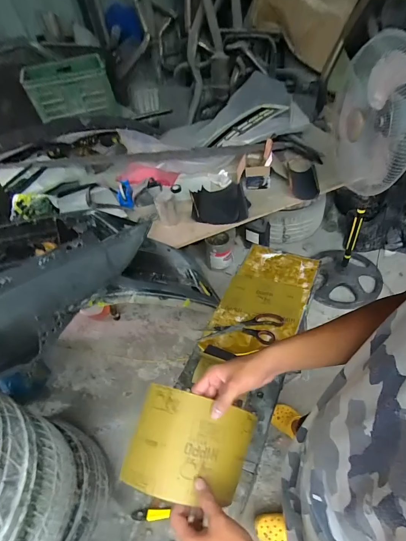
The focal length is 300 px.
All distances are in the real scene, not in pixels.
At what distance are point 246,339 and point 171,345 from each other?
2.793 ft

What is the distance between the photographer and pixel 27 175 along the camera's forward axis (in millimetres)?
1862

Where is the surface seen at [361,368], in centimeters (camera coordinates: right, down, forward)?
(17.6, 11.0, 29.9)

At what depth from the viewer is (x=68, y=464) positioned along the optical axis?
90.8 cm

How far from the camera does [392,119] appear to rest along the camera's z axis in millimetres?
1117

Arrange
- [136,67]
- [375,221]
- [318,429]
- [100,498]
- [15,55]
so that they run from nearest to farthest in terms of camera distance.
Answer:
1. [318,429]
2. [100,498]
3. [375,221]
4. [15,55]
5. [136,67]

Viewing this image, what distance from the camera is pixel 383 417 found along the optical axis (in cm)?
22.5

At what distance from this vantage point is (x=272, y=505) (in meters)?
0.972

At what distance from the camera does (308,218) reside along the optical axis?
1.948m

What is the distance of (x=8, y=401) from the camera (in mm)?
812

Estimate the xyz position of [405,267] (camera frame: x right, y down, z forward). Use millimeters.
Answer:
(1248, -8, 1739)

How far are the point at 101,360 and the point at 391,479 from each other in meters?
1.593

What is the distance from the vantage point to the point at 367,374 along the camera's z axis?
26.7 cm

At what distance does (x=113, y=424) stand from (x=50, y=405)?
1.110 ft

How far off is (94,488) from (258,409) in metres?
0.752

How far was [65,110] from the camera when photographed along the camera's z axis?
2174mm

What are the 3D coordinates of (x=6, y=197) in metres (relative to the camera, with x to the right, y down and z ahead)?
(-1.006, -0.336, 1.829)

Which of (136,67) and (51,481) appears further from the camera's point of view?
(136,67)

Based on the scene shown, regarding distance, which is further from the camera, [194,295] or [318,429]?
[194,295]

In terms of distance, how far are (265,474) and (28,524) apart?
0.799 meters

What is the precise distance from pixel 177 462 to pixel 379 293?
5.373 ft

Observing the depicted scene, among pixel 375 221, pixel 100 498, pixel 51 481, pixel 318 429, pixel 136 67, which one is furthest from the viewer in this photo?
pixel 136 67

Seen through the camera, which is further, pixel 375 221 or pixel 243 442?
pixel 375 221
